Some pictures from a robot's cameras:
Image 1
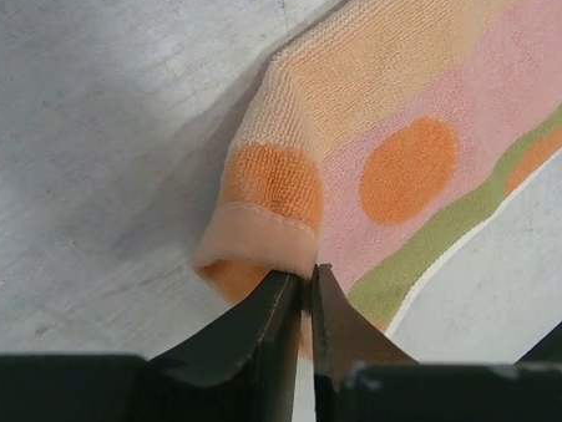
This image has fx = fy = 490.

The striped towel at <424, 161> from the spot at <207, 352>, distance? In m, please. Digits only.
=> 0.139
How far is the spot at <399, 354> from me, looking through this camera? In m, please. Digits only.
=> 0.078
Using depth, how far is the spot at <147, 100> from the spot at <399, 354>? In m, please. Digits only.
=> 0.097
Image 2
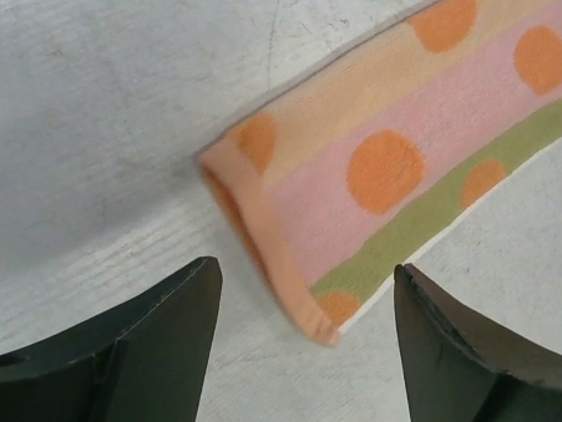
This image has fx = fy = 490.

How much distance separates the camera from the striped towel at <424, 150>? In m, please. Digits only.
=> 0.274
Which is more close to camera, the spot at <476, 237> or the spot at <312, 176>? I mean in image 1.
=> spot at <312, 176>
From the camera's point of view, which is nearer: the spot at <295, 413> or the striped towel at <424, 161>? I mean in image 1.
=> striped towel at <424, 161>
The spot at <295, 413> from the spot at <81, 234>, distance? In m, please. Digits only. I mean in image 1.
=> 0.147
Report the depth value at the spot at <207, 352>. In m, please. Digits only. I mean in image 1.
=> 0.081
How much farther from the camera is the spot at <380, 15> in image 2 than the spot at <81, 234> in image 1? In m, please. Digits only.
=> 0.096
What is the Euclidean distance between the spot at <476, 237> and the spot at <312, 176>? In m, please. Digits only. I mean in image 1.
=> 0.131
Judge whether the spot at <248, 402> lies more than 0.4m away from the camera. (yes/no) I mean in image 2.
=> No
